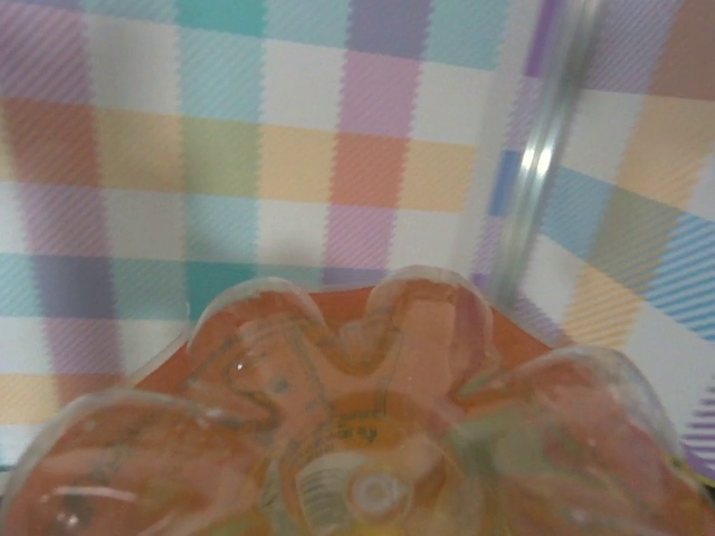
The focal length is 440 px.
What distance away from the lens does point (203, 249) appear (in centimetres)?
54.7

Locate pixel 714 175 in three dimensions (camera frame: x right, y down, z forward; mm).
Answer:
(294, -76, 353)

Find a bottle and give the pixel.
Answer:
[370,447]

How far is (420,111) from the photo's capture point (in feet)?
1.706

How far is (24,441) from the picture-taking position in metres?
0.623

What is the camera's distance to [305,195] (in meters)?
0.540

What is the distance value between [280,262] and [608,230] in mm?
381

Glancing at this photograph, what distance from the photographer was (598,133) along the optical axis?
48.0 cm

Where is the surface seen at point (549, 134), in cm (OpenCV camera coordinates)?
(24.0, -16.5, 53.2)

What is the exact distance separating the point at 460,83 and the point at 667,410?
0.397 m

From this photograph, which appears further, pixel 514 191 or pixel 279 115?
pixel 514 191

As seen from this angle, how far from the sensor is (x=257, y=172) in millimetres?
518

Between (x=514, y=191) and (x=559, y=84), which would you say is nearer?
(x=559, y=84)

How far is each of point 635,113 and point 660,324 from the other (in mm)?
209

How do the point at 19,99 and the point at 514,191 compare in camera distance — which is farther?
the point at 514,191

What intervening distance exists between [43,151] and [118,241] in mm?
122

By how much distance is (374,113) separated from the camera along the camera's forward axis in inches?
20.14

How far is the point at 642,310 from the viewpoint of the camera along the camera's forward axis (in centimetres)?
41.3
